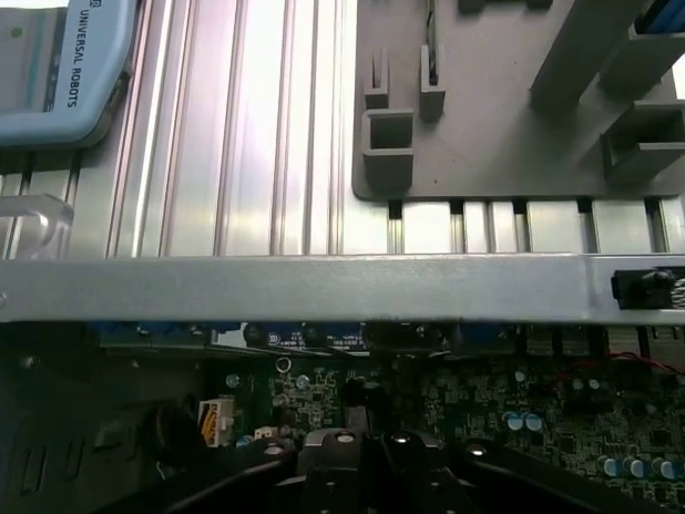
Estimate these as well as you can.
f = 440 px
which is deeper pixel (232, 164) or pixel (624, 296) Of the pair pixel (232, 164) and pixel (624, 296), the one farther out is pixel (232, 164).
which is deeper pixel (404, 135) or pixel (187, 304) Of the pair pixel (404, 135) and pixel (187, 304), the one farther out is pixel (404, 135).
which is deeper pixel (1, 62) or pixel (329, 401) Of the pair pixel (1, 62) and pixel (329, 401), the one farther out is pixel (1, 62).
